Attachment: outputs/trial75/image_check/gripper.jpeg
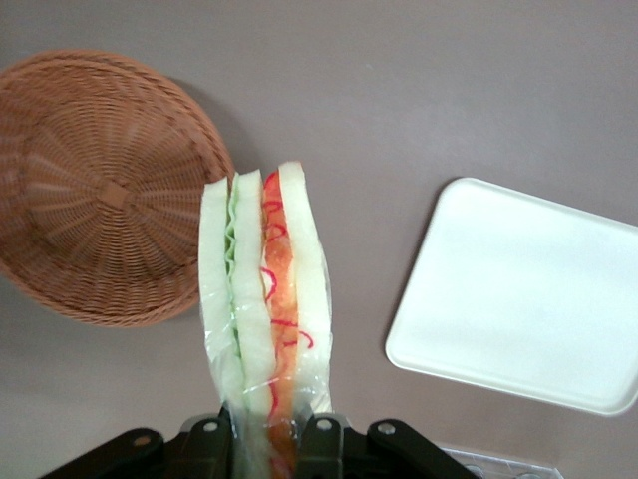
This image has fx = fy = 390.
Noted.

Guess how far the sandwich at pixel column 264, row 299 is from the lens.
Close to 13.9 centimetres.
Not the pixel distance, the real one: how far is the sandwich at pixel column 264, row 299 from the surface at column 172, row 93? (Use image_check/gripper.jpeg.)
Roughly 31.7 centimetres in a straight line.
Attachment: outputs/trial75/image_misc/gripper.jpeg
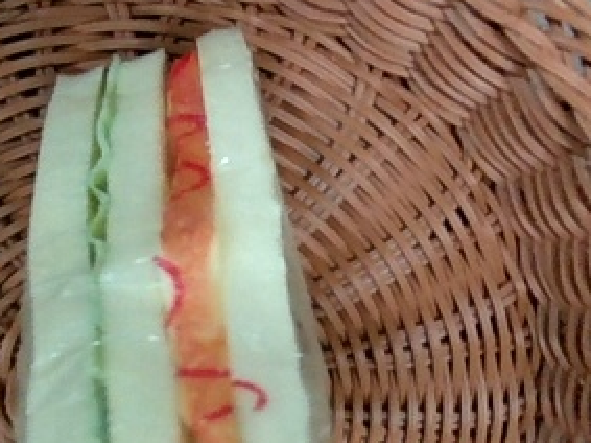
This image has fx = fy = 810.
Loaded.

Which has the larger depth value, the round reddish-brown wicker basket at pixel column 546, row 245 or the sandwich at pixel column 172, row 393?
The more distant is the round reddish-brown wicker basket.
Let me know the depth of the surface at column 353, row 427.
I'd estimate 22.0 centimetres.
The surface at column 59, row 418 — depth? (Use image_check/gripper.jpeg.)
I'd estimate 54.2 centimetres.
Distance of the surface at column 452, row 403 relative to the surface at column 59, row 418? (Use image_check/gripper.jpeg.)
I get 55.9 centimetres.
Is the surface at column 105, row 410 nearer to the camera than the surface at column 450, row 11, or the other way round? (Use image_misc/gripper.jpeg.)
The surface at column 105, row 410 is closer.
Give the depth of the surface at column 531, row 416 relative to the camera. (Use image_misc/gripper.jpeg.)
Looks like 22.1 centimetres.
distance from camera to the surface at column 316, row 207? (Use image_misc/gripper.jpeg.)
It's 20.9 centimetres away.
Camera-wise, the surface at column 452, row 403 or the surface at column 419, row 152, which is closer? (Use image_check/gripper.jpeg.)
The surface at column 419, row 152 is nearer.
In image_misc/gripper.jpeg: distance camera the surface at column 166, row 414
Its depth is about 13.3 centimetres.
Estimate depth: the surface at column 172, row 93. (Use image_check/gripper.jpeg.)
37.7 centimetres.
